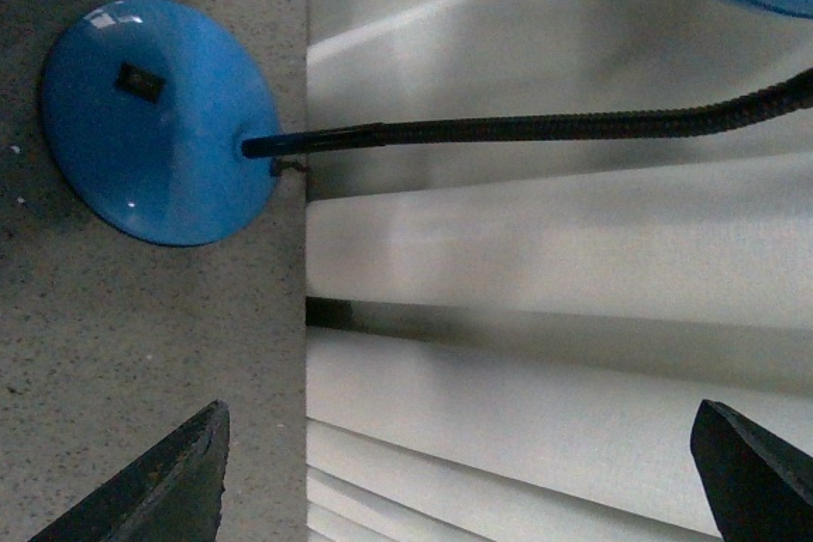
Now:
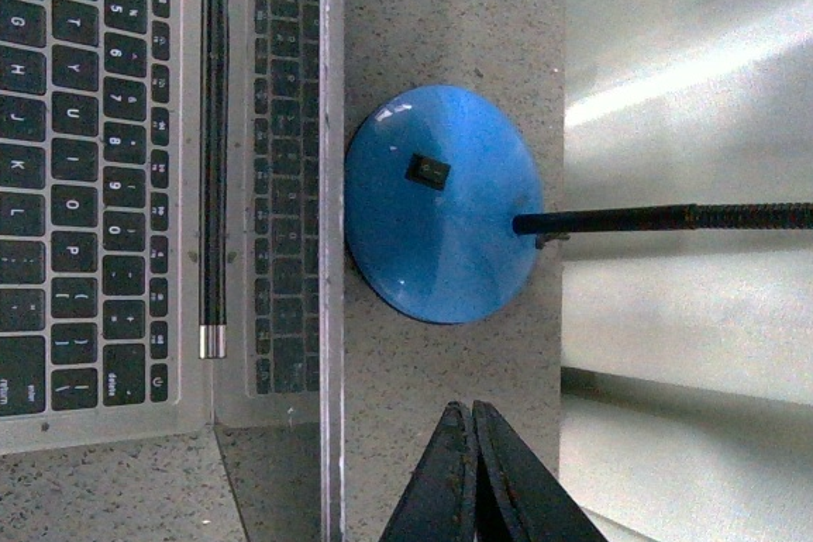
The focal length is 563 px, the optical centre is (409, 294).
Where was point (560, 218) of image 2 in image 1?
[285, 141]
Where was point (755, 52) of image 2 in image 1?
[449, 1]
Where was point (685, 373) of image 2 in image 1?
[403, 289]
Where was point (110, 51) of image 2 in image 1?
out of view
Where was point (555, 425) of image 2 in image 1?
[301, 349]
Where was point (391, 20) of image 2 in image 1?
out of view
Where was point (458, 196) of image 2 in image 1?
[184, 115]
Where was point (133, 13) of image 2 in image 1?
out of view
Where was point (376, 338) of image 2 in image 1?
[94, 258]
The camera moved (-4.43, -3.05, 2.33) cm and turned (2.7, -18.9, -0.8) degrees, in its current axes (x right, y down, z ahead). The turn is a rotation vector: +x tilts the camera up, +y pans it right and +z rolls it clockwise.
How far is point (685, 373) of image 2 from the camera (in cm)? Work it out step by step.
Same point in image 1: (403, 289)
Lens distortion: small
Corrected for the turn = (403, 289) rotated by (-2.7, 18.9, 0.8) degrees = (595, 317)
Shift in x = 595 - 685 = -90 px
Pixels from centre = 595 - 409 = 186 px
Depth = (focal length * move right - pixels from centre * move ahead) / shift = (563 * (-4.43) - 186 * 2.33) / (-90) = (-2494.09 - 433.38) / (-90) = -2927.47 / (-90) = 32.5 cm
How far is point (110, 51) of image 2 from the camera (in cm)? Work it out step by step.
Same point in image 1: out of view, so can't triangulate
Depth by eye ~ 23.8 cm
